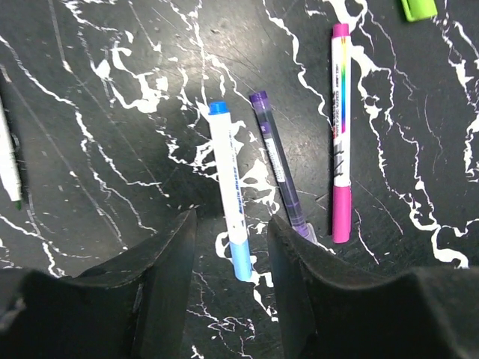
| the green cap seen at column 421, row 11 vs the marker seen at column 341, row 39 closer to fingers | the marker |
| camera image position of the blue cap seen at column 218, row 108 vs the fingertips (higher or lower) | higher |
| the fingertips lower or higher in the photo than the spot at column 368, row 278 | higher |
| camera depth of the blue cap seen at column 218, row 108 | 7 inches |
